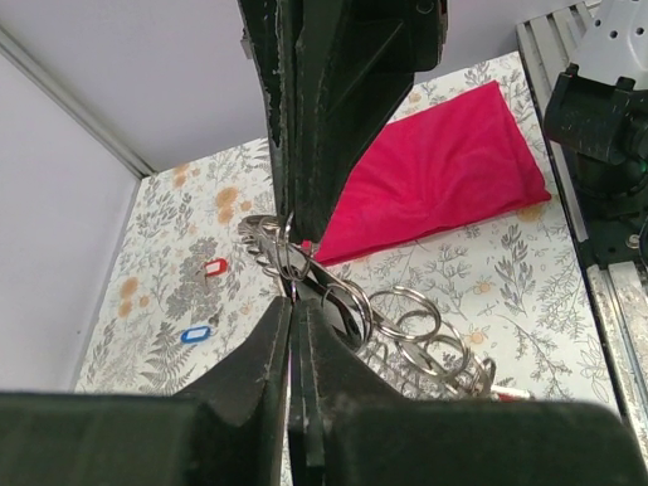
Please compute the straight-line distance between the surface at 623,285 and the surface at 63,333.
(A) 0.771m
(B) 0.362m
(C) 0.528m
A
From where this photo was taken, how far away is the surface at 474,76?
(A) 4.201m
(B) 1.286m
(C) 2.324m
(D) 0.711m
D
At what distance from the camera does the surface at 386,43 appear?
(A) 0.156m
(B) 0.711m
(C) 0.333m
(D) 1.516m
A
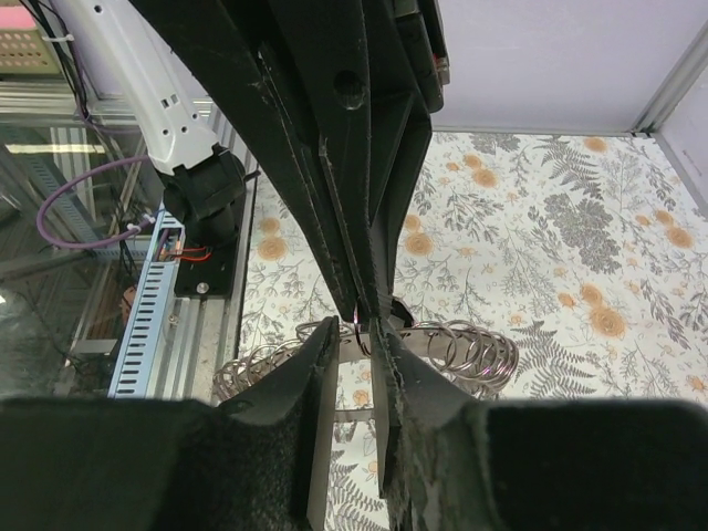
Please compute the straight-line distance between the surface at 138,33 and the surface at 412,221.
(A) 0.214m
(B) 0.396m
(C) 0.062m
(D) 0.115m
B
From where this photo was taken, how far away is the surface at 350,39?
(A) 0.099m
(B) 0.161m
A
At what distance from the camera does the surface at 152,295 appear?
(A) 0.296m
(B) 0.536m
B
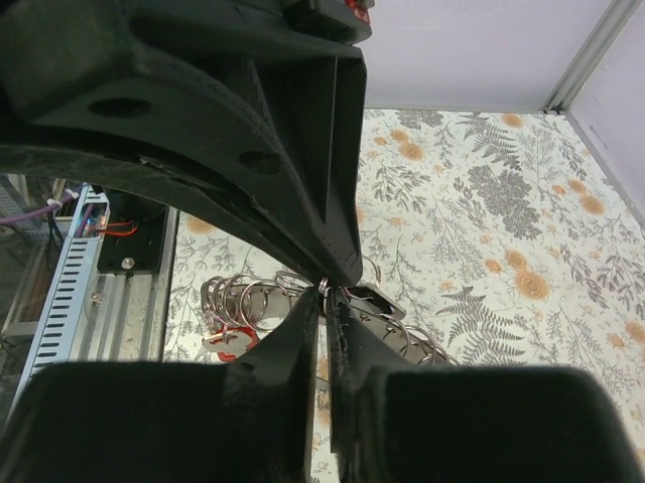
Please compute the straight-line distance between the surface at 590,283 and the surface at 556,185.
(A) 0.186m
(B) 0.117m
A
From where this photo was taken, how far away is the surface at 556,185?
(A) 0.949m
(B) 0.649m
B
At what distance from the camera does the surface at 269,460 appear?
(A) 0.043m
(B) 0.172m
(C) 0.068m
(D) 0.108m
A
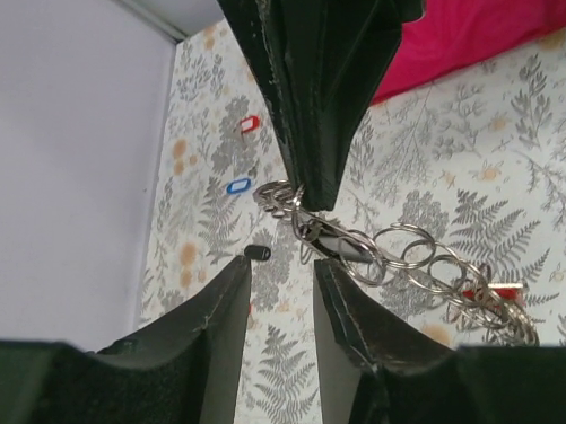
Please compute the straight-line distance between the surface at 34,32 and the surface at 296,343.
(A) 0.660m
(B) 0.337m
A
From where this photo was taken, how far away is the surface at 445,107?
(A) 0.522m
(B) 0.836m
(C) 1.340m
(D) 0.326m
A
At what distance from the camera does the surface at 36,236 appear?
(A) 0.692m
(B) 0.421m
A
